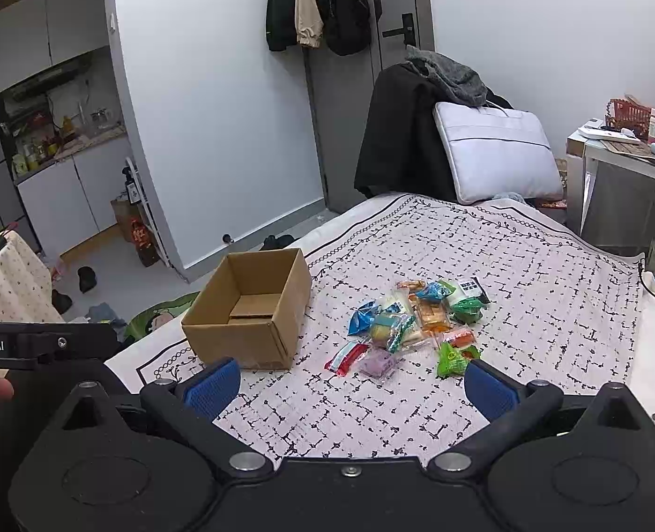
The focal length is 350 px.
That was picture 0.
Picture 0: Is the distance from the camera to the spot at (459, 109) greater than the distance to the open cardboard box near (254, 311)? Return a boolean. true
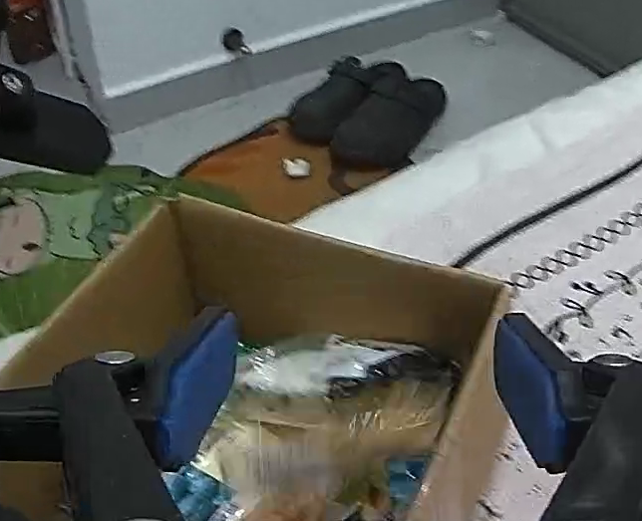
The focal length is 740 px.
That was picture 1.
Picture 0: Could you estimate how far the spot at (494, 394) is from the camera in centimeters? About 10.0 centimeters from the camera.
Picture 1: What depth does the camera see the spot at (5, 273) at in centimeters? Estimated at 105.4 centimeters.
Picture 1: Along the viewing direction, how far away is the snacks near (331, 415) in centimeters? It's 26.1 centimeters away.
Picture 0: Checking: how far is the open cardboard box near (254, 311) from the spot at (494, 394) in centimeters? I'd say 55.8 centimeters.
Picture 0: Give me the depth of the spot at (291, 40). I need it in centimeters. About 141.8 centimeters from the camera.
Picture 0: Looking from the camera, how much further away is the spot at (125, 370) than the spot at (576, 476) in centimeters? That's about 49.7 centimeters.
